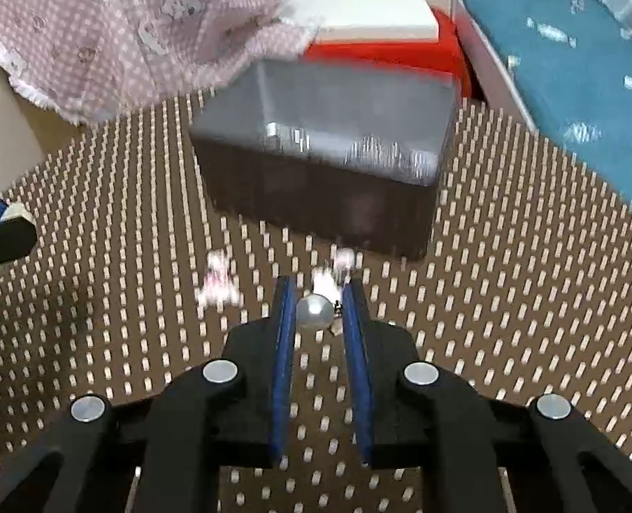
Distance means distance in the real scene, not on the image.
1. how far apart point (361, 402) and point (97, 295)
22.5 centimeters
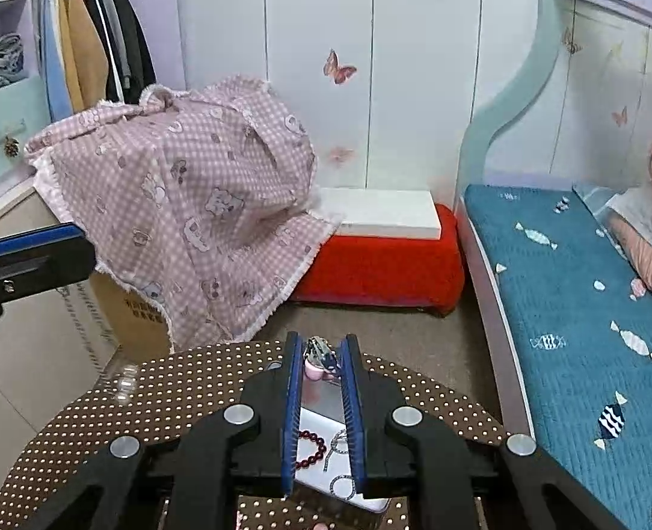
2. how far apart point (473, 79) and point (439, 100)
16.1 centimeters
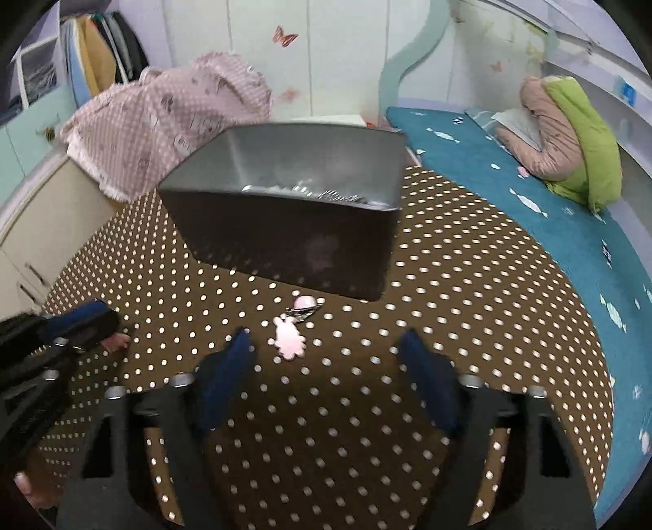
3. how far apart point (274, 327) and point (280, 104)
139.4 centimeters
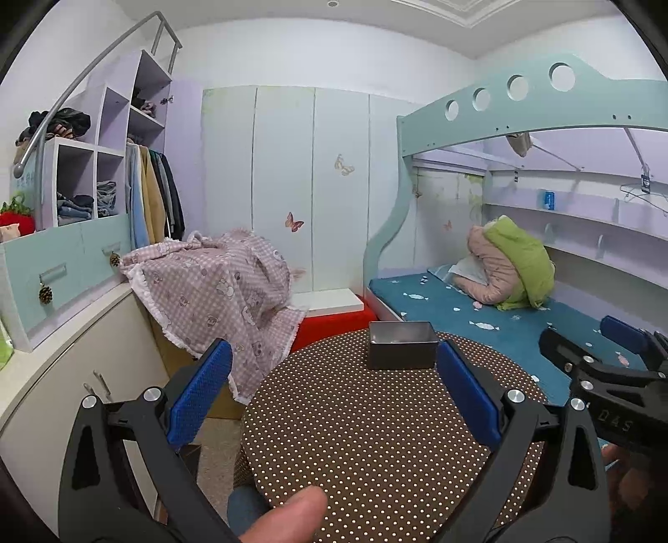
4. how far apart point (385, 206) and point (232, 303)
129.5 centimeters
